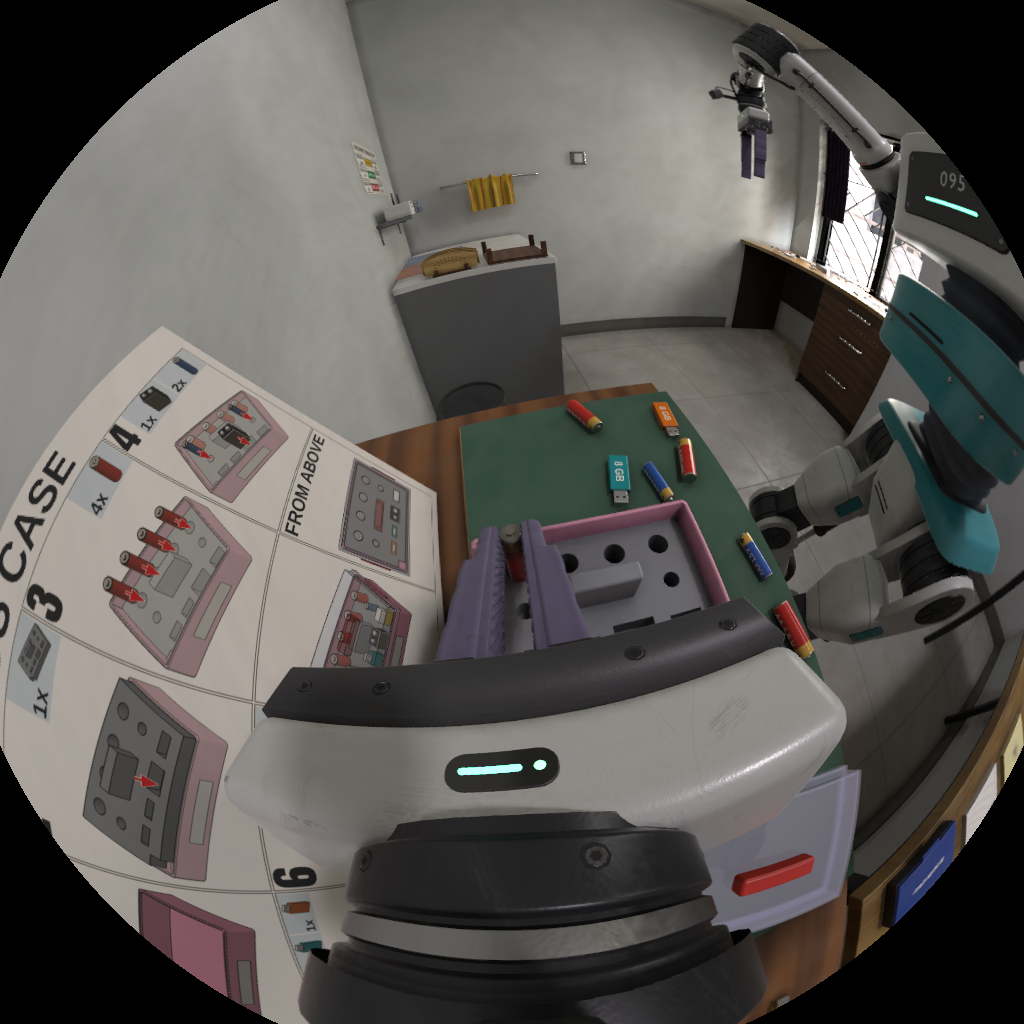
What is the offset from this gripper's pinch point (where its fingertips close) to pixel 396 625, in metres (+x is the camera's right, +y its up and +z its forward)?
(-0.079, -0.059, 0.006)

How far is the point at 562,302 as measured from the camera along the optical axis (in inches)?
72.63

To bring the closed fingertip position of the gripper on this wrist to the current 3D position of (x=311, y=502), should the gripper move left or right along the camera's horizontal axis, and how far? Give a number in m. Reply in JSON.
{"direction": "left", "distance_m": 0.136}

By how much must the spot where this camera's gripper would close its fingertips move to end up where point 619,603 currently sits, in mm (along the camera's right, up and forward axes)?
(70, -41, 0)

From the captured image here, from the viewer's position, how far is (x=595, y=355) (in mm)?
1849

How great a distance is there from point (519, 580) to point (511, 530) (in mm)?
45

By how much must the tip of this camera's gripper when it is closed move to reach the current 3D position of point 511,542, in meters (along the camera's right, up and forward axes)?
(-0.001, 0.000, -0.011)

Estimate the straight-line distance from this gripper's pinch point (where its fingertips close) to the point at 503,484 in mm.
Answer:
119

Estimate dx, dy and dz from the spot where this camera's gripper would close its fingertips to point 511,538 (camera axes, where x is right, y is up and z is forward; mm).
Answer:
(-1, 3, -10)

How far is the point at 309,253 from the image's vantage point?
17.19 inches

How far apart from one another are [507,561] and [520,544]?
1.9 cm

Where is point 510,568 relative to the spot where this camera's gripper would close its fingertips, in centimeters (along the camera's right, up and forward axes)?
(-0.1, -1.9, 1.1)

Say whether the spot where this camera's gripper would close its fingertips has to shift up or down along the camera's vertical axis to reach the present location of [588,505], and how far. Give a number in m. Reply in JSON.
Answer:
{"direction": "up", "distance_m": 0.024}

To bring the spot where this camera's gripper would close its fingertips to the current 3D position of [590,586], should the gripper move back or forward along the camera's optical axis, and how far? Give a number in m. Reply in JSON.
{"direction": "back", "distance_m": 0.022}

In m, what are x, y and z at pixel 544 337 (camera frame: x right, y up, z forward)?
(0.131, 0.701, 1.237)

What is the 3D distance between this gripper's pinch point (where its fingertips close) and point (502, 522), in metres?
0.086

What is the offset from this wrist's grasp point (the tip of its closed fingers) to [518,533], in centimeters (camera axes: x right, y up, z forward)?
(0.4, 0.5, -0.8)

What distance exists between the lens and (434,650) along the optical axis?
22.8cm

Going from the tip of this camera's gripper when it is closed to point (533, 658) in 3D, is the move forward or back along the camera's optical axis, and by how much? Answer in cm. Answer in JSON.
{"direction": "back", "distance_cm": 13.5}
